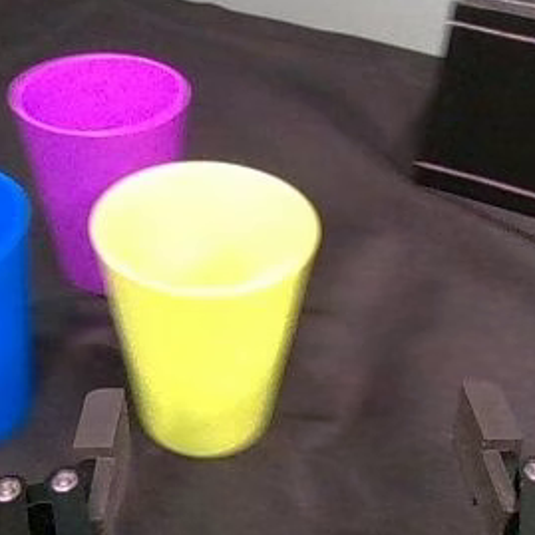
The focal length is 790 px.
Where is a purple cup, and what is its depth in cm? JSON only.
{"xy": [104, 134], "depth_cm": 26.2}
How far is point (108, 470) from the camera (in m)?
0.16
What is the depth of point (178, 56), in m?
0.50
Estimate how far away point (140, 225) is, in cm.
24.2
